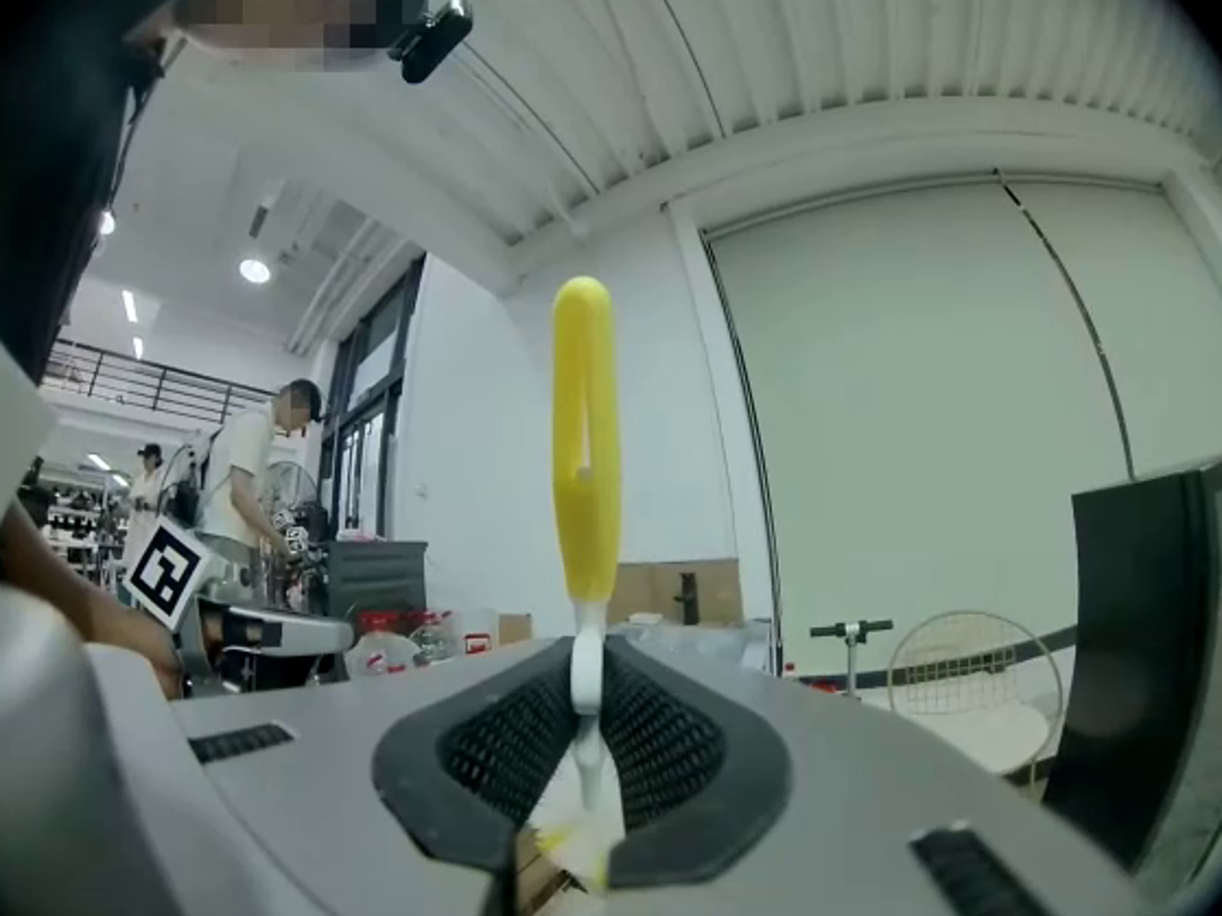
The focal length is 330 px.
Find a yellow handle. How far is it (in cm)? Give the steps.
Position in the image: (595, 547)
Endpoints: (554, 439), (617, 439)
Size in pixels = 617 − 554 = 63 px
Real size ≈ 1.7 cm
Depth = focal length × real size / size in pixels = 330 × 1.7 / 63 = 8.9 cm
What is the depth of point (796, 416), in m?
1.181
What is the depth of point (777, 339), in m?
1.247
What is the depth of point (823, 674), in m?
0.987
